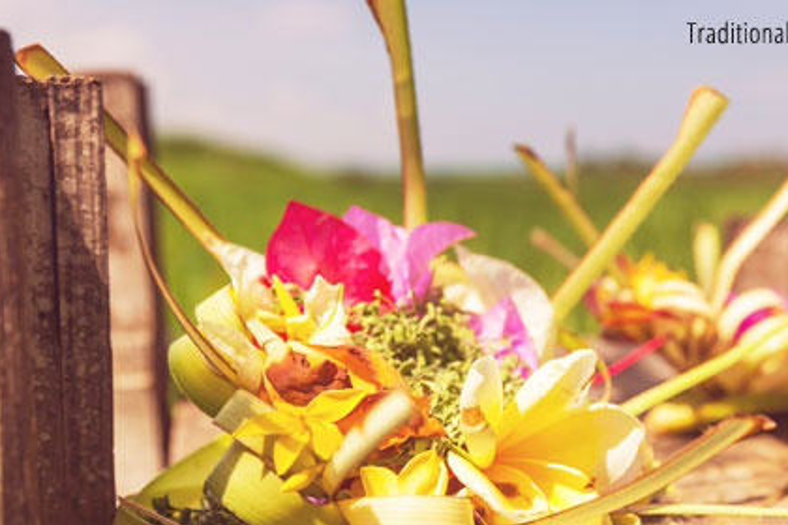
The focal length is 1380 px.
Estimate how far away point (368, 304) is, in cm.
48.7
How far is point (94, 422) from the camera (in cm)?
45.3
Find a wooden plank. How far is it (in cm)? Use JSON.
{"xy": [81, 389], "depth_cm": 44.9}
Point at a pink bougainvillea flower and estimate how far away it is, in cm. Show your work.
Position in the image: (406, 250)
Edges: (342, 218), (430, 261)
Span in the image = √((430 - 342)² + (261 - 218)²) = 98 px
Real span ≈ 3.6 cm
Distance from the camera = focal length · real span / span in the image = 1380 · 3.6 / 98 = 50.7 cm
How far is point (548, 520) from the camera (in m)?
0.434
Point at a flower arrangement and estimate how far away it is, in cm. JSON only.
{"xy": [753, 317], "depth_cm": 65.6}
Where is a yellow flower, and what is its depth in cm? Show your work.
Position in the image: (541, 441)
Edges: (449, 460), (636, 420)
Span in the image = √((636 - 449)² + (460 - 420)²) = 191 px
Real span ≈ 6.3 cm
Distance from the camera = focal length · real span / span in the image = 1380 · 6.3 / 191 = 45.5 cm
